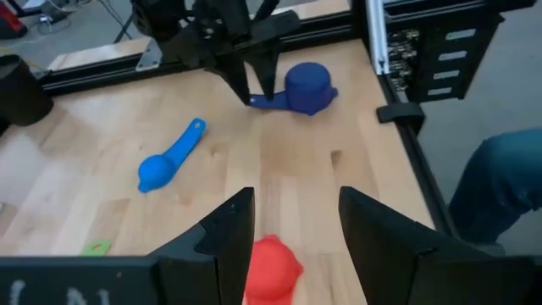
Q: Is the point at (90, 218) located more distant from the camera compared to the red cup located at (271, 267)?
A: yes
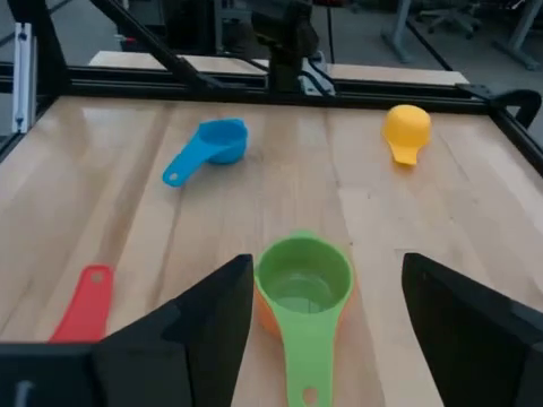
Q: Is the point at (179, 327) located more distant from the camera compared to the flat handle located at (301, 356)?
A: no
